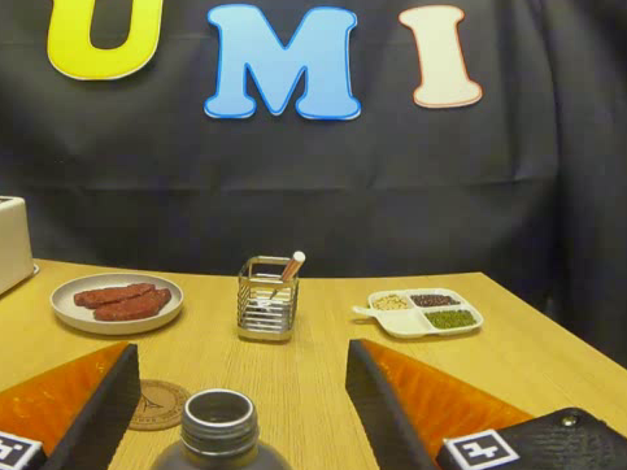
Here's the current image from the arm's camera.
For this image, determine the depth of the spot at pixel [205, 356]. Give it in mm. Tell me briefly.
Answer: I'd estimate 459 mm.
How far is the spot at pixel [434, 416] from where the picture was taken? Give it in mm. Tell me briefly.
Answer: 105 mm.
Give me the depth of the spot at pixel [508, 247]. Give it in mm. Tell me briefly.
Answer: Close to 859 mm.
